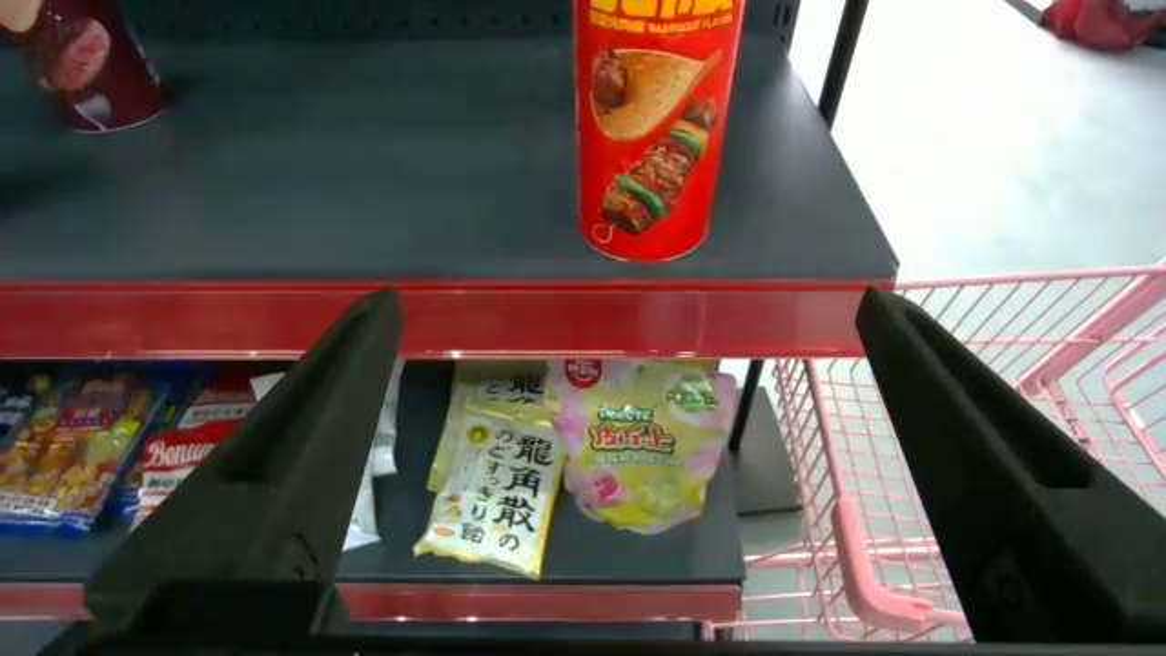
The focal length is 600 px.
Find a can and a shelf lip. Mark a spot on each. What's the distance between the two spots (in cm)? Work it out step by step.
Can: pixel (653, 44), depth ≈ 21.3 cm
Shelf lip: pixel (543, 602), depth ≈ 60.2 cm
Offset in the image plane ≈ 38.4 cm
Depth offset = 60.2 - 21.3 = 38.9 cm
Straight-line distance = sqrt(offset in the image plane^2 + depth offset^2) = sqrt(38.4^2 + 38.9^2) = 54.7 cm
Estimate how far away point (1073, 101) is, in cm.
228.8
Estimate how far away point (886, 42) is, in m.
2.641
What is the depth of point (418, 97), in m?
0.425
